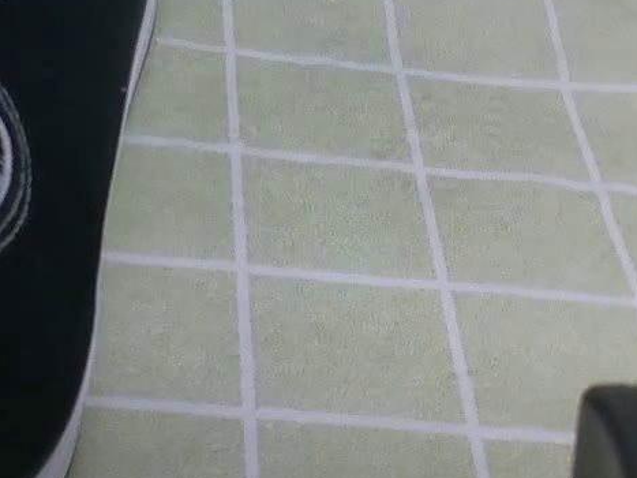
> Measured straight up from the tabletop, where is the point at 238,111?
about 0.0 cm
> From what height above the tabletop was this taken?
about 20.6 cm
